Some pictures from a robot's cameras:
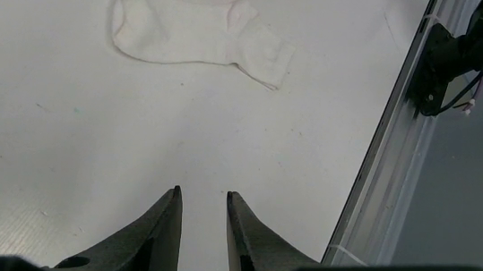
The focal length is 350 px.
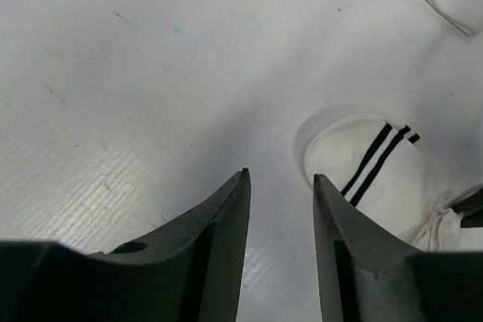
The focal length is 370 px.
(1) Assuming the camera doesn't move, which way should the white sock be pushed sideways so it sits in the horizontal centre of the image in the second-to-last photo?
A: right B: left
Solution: A: right
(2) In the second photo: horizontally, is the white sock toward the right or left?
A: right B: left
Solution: A: right
